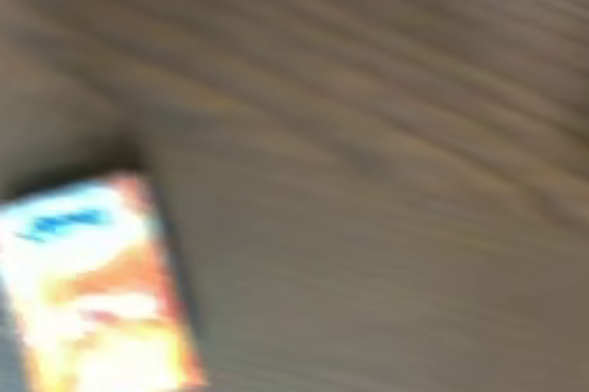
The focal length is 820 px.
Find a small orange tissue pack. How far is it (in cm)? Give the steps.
Location: (74, 241)
Opposite edges: (14, 323), (173, 274)
Size in pixels = √((173 − 14)² + (323 − 274)²) = 166 px
True size ≈ 5.4 cm
Depth = focal length × true size / size in pixels = 820 × 5.4 / 166 = 26.7 cm
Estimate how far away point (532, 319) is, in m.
0.332
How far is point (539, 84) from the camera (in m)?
0.330
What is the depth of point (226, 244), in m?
0.308
